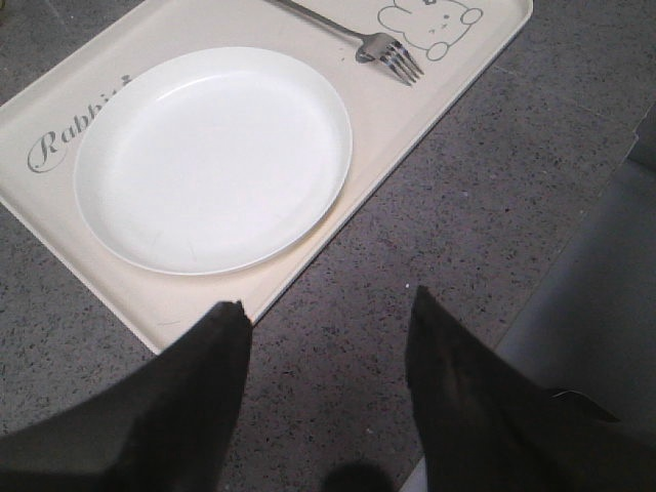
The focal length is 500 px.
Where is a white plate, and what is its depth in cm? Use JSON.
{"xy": [208, 166], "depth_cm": 34.7}
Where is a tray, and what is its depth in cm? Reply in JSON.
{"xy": [454, 40], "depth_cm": 38.9}
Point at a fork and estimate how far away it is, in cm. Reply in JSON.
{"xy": [381, 46], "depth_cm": 38.2}
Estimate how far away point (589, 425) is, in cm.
7.1
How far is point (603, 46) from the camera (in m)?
0.375
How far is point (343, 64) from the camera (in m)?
0.387
